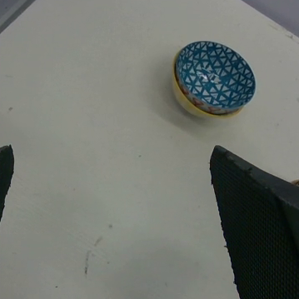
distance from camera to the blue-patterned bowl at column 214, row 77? about 50.4 centimetres
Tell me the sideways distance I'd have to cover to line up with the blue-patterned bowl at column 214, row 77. right 14.7 centimetres
